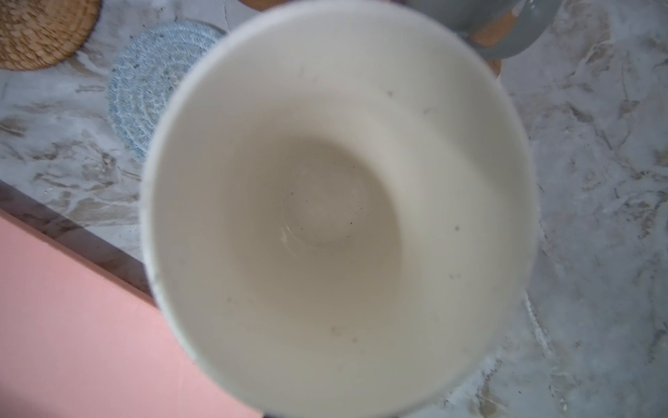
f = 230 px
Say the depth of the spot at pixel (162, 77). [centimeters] Roughly 16.8 cm.
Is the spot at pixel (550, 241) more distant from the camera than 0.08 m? Yes.
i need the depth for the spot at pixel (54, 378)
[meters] 0.163 m or so.
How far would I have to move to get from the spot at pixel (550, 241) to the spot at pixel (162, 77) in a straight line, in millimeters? It's about 318 mm.
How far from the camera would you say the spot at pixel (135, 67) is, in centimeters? It's about 16.7 cm away.
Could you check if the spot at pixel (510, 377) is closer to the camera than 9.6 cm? No.
